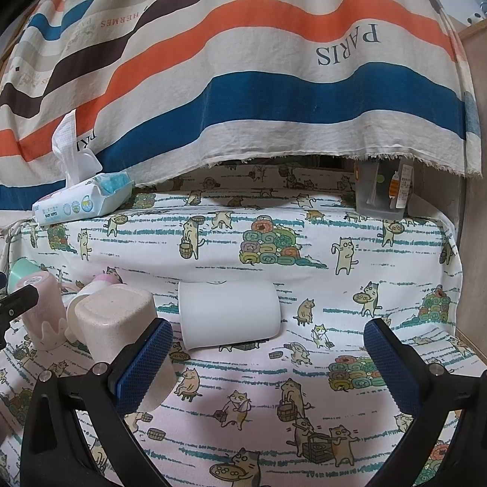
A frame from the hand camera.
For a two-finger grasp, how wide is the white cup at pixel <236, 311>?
7.0 centimeters.
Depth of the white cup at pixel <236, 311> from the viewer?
23.7 centimeters.
